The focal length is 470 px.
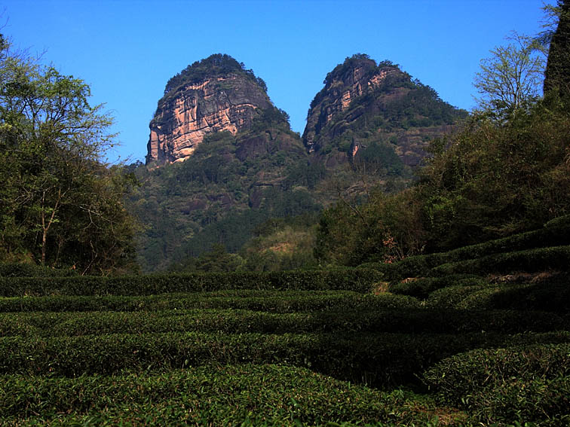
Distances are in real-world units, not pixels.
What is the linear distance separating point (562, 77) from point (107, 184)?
25.7 metres

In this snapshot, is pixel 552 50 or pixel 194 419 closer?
pixel 194 419

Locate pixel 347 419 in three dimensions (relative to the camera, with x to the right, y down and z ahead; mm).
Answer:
(553, 1827, 4205)

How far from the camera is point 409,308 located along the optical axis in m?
9.09

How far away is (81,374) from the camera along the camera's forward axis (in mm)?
6599

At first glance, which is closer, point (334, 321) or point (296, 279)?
point (334, 321)

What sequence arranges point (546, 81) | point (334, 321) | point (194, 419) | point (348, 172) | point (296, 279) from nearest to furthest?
point (194, 419), point (334, 321), point (296, 279), point (546, 81), point (348, 172)

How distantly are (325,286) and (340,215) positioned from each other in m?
22.6

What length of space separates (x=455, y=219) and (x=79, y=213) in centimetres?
1869

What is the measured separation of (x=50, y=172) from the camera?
23.1 m

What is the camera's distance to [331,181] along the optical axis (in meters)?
36.0

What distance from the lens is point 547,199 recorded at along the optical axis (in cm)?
1612

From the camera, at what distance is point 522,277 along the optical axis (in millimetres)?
11622

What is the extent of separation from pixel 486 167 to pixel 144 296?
15354mm

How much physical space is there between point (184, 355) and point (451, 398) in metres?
3.51

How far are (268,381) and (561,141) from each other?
15618 mm

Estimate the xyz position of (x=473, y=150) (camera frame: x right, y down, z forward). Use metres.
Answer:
(9.46, -3.15, 23.75)

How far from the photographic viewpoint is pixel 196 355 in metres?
6.57

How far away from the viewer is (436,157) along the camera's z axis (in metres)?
27.3

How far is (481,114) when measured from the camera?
28306mm

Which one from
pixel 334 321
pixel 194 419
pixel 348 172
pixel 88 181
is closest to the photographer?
pixel 194 419

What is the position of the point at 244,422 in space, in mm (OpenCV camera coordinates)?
(-324, 1689, 3828)

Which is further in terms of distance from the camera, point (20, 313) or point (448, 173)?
point (448, 173)
